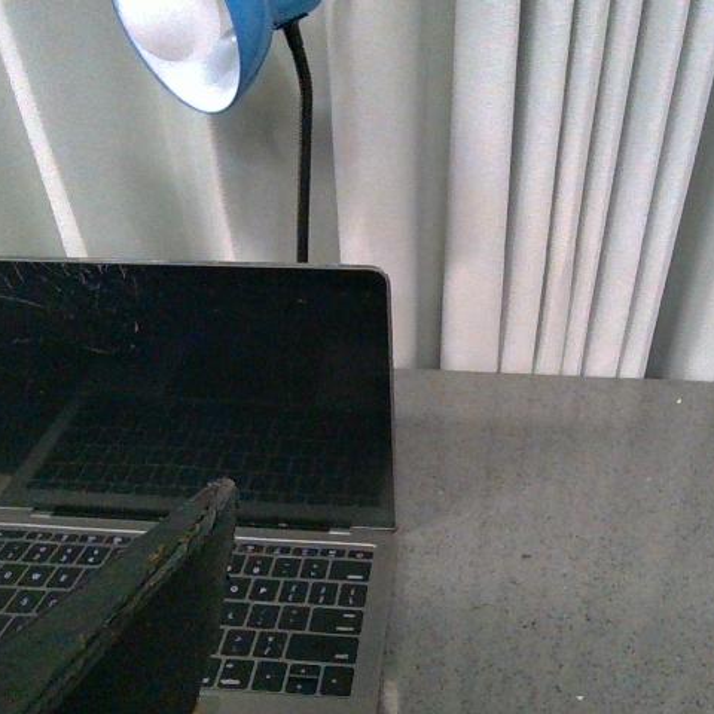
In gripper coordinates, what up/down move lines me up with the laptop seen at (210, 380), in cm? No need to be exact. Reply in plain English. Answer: The TCP, moving up or down in the tool frame to center on the laptop seen at (210, 380), needs to go 12 cm down.
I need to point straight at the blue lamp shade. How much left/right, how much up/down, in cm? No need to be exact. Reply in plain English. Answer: Move 14 cm to the left and 6 cm up.
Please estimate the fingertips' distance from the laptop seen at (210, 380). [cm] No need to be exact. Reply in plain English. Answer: It's 29 cm.
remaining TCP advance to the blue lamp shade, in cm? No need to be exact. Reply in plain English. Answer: 34 cm more.
